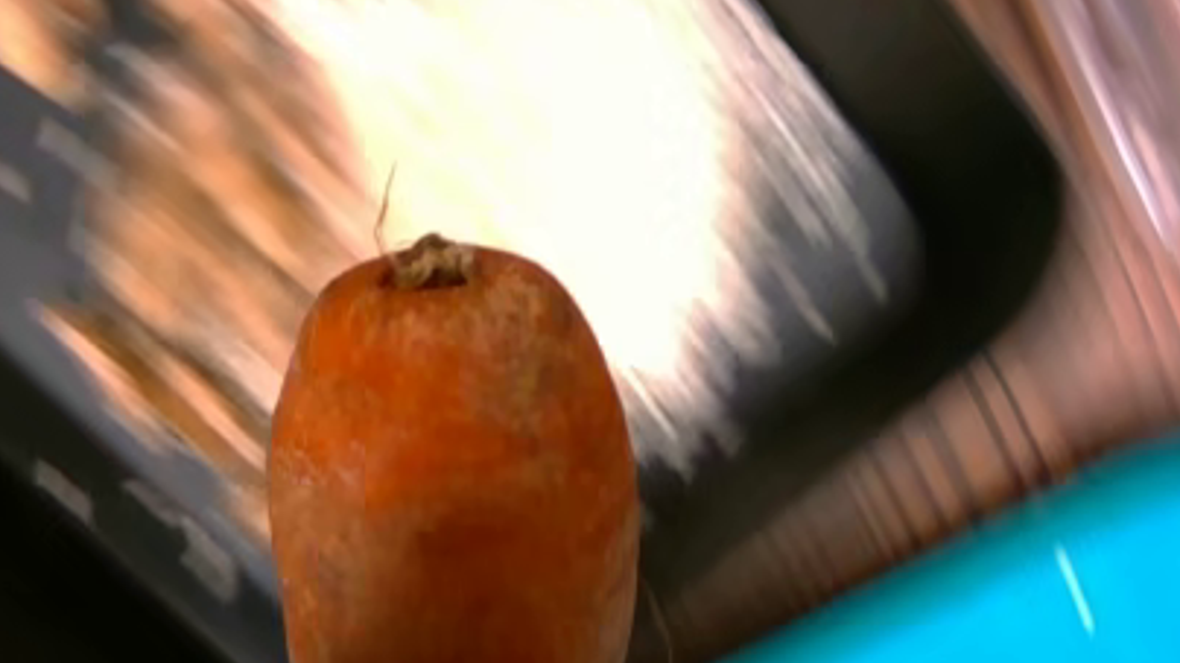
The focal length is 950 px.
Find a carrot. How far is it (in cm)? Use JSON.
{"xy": [454, 503], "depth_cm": 6.6}
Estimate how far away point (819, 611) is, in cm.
19.8
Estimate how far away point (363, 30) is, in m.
0.166
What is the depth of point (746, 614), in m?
0.200
